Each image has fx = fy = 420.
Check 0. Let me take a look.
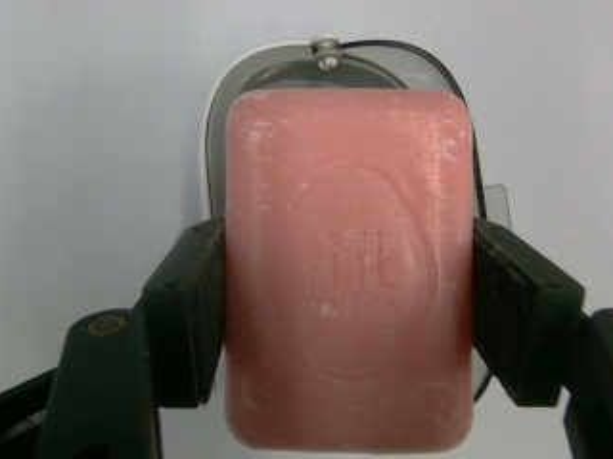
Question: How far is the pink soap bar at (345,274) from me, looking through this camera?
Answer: approx. 7.7 cm

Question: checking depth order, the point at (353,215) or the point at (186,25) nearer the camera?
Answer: the point at (353,215)

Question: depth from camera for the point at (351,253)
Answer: approx. 7.7 cm

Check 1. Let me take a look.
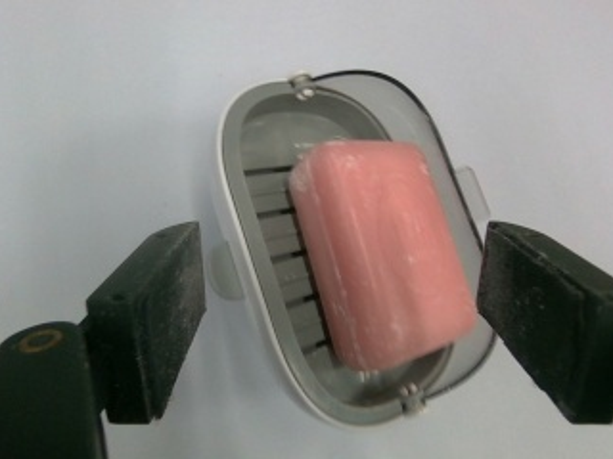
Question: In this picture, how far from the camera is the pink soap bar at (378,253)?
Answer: approx. 13.6 cm

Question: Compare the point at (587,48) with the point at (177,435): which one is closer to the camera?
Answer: the point at (177,435)

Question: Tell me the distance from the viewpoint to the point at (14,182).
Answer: approx. 18.7 cm

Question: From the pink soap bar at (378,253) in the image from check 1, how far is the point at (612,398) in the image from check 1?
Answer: approx. 7.5 cm

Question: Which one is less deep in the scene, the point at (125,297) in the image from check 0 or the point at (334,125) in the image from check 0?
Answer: the point at (334,125) in the image from check 0

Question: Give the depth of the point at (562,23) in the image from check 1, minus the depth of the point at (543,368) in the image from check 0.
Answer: 16.7 cm

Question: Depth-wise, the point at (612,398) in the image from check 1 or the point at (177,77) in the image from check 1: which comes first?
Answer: the point at (612,398) in the image from check 1

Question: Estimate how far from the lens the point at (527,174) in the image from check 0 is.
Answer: approx. 19.0 cm

